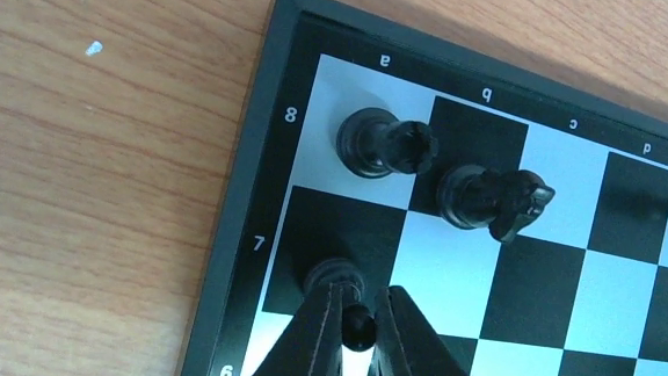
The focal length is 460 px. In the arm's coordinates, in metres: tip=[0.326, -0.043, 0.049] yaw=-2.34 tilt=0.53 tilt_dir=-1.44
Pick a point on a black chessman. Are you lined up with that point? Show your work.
Black chessman: pixel (479, 196)
Spot straight below the gripper: (359, 314)
Gap right in the picture ≈ 0.034 m
Gap up in the picture ≈ 0.023 m
Picture right, in the arm's axes = (cos(yaw), sin(yaw)) = (cos(-2.34), sin(-2.34)) = (-0.696, -0.718)
Picture up, in the arm's axes = (-sin(yaw), cos(yaw)) = (0.718, -0.696)
Move = gap right · picture right + gap up · picture up = 0.034 · (-0.696, -0.718) + 0.023 · (0.718, -0.696) = (-0.007, -0.040) m
Goal = tip + move = (0.326, -0.043) + (-0.007, -0.040) = (0.319, -0.083) m
Length of the move = √((-0.007)² + (-0.040)²) = 0.041 m
Lined up (within 0.02 m)? 0.041 ≥ 0.02, so no
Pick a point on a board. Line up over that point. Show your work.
Board: pixel (590, 320)
Spot straight below the gripper: (359, 314)
Gap right in the picture ≈ 0.085 m
Gap up in the picture ≈ -0.020 m
Picture right, in the arm's axes = (cos(yaw), sin(yaw)) = (cos(-2.34), sin(-2.34)) = (-0.696, -0.718)
Picture up, in the arm's axes = (-sin(yaw), cos(yaw)) = (0.718, -0.696)
Move = gap right · picture right + gap up · picture up = 0.085 · (-0.696, -0.718) + (-0.020) · (0.718, -0.696) = (-0.074, -0.047) m
Goal = tip + move = (0.326, -0.043) + (-0.074, -0.047) = (0.252, -0.090) m
Length of the move = √((-0.074)² + (-0.047)²) = 0.088 m
Lined up before moving (within 0.02 m)? 0.088 ≥ 0.02, so no
